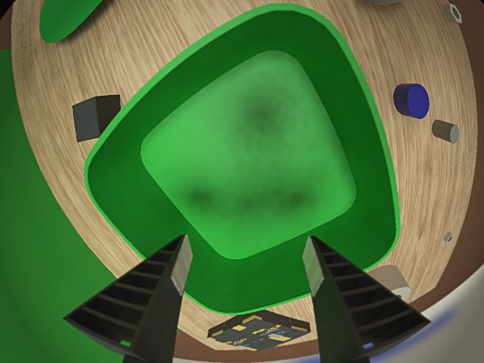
Quick one: fingertip distance to the cylinder near (445, 130)?
1. 226 mm
2. 657 mm
3. 460 mm
4. 323 mm
Answer:
1. 226 mm
I want to know the distance between the gripper fingertips and the bin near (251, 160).
1. 84 mm
2. 57 mm
Answer:
1. 84 mm
how far do I still have to push forward to be even with the cube near (95, 116)
1. 56 mm
2. 141 mm
3. 89 mm
4. 222 mm
Answer:
1. 56 mm
How far is the box near (259, 330) from where the fingertips are?
1. 280 mm
2. 563 mm
3. 1130 mm
4. 2268 mm
Answer:
1. 280 mm
In the gripper's own frame, what is the left/right and up/down move toward the nut near (448, 237)?
1. right: 353 mm and down: 85 mm
2. left: 353 mm and down: 85 mm
3. left: 353 mm and up: 85 mm
4. right: 353 mm and up: 85 mm
Answer:
1. right: 353 mm and down: 85 mm
How far forward of the tool tip is the cylinder near (411, 100), along the tool axis?
1. 116 mm
2. 31 mm
3. 16 mm
4. 60 mm
Answer:
4. 60 mm
